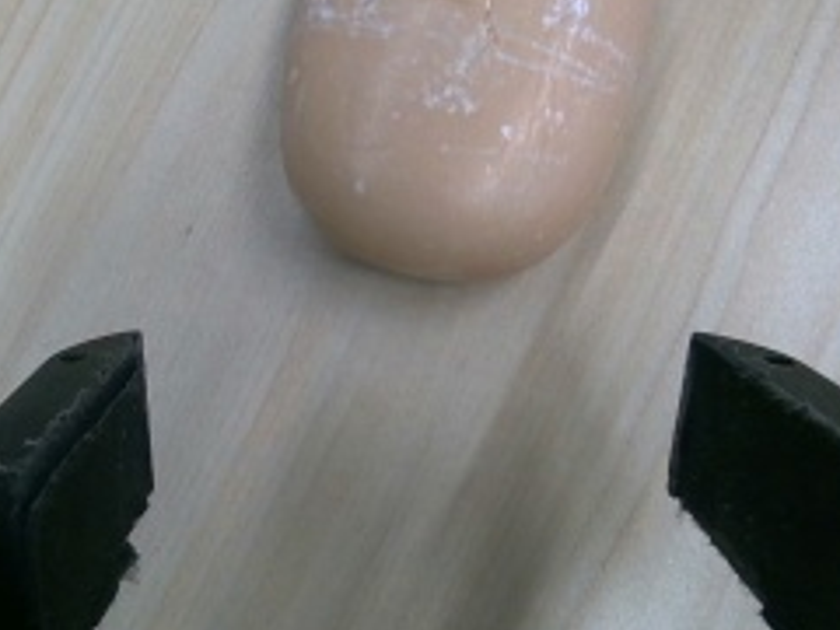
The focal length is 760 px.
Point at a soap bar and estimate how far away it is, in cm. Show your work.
Position in the image: (470, 78)
Edge pixels: (285, 96), (631, 96)
Span in pixels = 631 - 285 = 346 px
True span ≈ 5.5 cm
Depth = focal length · true span / span in pixels = 760 · 5.5 / 346 = 12.1 cm
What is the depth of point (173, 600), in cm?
13.5
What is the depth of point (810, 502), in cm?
7.4
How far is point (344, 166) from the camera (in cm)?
11.8
